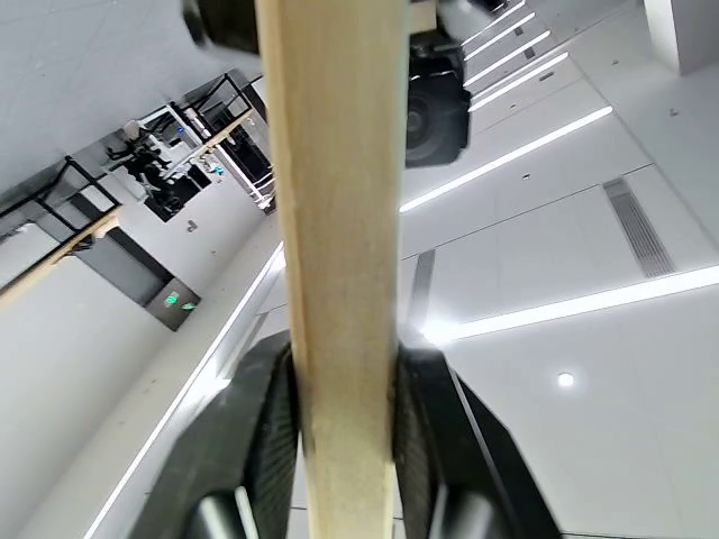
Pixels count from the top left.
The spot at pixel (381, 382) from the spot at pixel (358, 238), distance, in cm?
3.3 centimeters
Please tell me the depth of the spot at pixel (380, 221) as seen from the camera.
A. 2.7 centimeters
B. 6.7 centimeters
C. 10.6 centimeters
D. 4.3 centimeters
B
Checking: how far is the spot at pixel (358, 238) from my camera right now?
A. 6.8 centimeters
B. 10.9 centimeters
A
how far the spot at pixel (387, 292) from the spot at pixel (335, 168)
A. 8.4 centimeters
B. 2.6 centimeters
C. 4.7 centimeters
B
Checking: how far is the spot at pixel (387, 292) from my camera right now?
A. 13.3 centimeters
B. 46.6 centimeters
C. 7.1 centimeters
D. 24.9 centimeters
C
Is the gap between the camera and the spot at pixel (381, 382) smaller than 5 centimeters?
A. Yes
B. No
B
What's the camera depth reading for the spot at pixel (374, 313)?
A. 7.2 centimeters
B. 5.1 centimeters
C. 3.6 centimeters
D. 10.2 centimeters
A
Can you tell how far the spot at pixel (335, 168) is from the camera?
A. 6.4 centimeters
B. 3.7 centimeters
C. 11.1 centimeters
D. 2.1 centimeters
A
